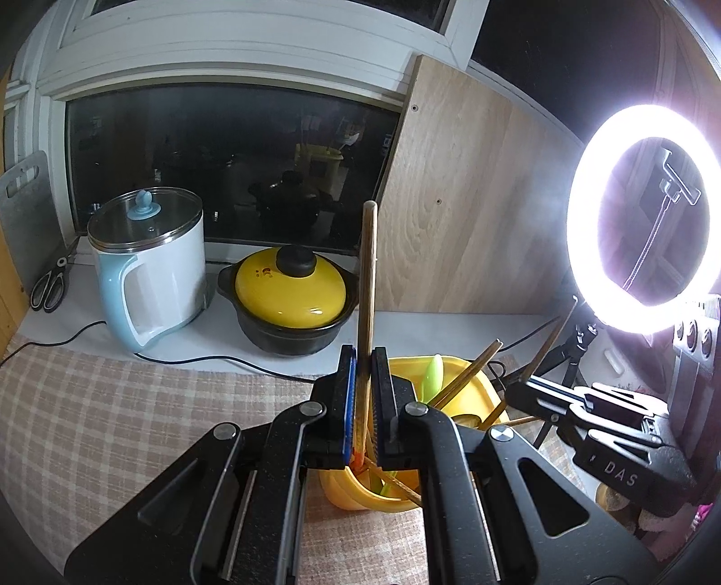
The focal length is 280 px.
Going straight from the surface at <243, 370> to the surface at <504, 222> covers 46.9 cm.
The camera's distance to the surface at <161, 361> comes out to 27.0 cm.
In camera coordinates, the surface at <351, 148> has a depth of 41.2 cm.
As far as I can tell, the surface at <136, 400> is 21.6 cm from the camera.
